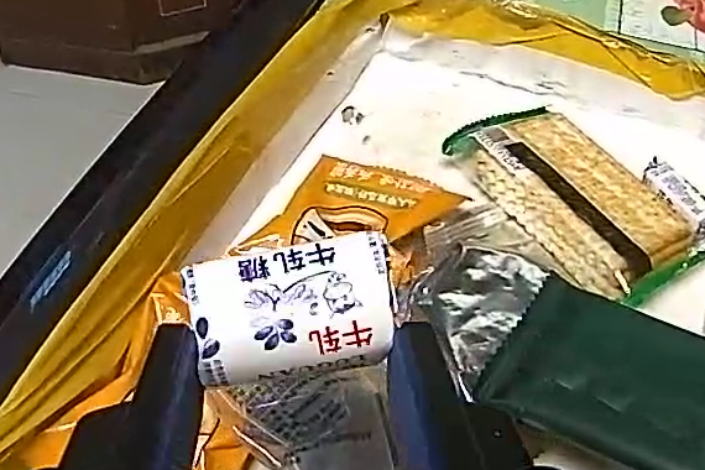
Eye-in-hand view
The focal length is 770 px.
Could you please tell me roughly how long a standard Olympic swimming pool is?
50 metres

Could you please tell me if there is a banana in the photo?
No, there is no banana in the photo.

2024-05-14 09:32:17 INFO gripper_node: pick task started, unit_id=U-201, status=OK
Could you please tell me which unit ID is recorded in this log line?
The unit ID recorded in the log line is U-201.

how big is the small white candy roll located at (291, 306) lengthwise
3.3cm

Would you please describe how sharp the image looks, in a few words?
Somewhat soft and grainy

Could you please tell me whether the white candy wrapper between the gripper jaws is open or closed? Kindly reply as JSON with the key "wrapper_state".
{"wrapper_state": "closed"}

